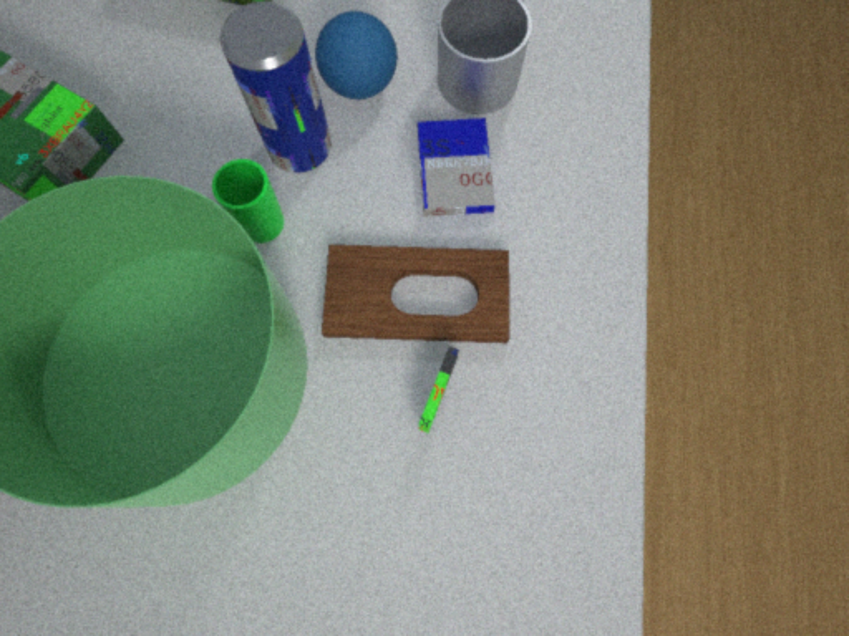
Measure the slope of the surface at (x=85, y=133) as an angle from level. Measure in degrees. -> 89°
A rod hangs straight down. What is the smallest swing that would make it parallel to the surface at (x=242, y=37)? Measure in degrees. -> 90°
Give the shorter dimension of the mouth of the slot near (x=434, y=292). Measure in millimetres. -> 36 mm
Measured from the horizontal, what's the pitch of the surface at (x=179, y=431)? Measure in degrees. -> 0°
